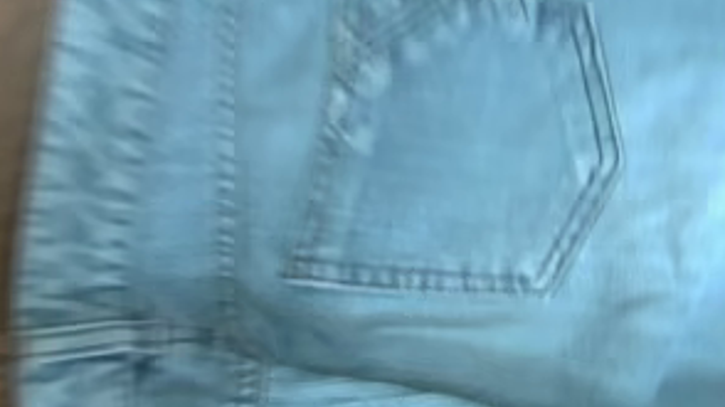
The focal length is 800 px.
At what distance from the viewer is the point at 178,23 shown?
0.987 feet

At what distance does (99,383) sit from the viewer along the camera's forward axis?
298mm

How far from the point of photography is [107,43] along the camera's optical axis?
294 mm

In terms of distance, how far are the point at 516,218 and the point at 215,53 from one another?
0.452 feet

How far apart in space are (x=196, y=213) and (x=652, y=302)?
0.628 feet

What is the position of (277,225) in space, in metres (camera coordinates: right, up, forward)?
(-0.034, -0.009, 0.313)

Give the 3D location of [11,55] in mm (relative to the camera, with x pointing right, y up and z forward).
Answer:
(-133, 56, 286)

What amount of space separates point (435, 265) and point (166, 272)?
4.20 inches

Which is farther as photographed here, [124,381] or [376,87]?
[376,87]

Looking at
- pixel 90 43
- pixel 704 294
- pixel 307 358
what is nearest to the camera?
pixel 90 43

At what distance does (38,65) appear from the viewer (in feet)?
0.95

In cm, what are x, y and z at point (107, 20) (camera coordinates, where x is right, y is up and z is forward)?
(-9.8, 7.0, 29.4)

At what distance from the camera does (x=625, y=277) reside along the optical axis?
350 mm

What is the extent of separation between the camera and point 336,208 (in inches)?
12.55

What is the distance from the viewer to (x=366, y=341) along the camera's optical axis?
0.32m

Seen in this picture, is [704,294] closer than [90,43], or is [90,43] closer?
[90,43]

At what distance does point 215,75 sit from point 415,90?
8.0cm

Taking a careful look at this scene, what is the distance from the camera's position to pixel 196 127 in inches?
11.96

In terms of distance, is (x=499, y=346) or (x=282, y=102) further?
(x=499, y=346)

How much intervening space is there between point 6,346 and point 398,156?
16.9 cm

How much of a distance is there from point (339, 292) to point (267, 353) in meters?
0.04

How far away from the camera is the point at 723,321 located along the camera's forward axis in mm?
361

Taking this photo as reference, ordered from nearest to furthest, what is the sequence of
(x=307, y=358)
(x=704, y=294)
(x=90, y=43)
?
1. (x=90, y=43)
2. (x=307, y=358)
3. (x=704, y=294)
